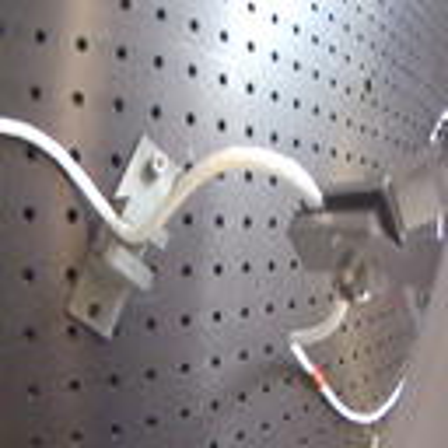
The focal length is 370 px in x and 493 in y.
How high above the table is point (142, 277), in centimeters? Its height is 2.8 centimeters.
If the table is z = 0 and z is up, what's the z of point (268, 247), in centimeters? It's 0.0 centimeters up.
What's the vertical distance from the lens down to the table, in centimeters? The camera is at 20.5 centimeters.
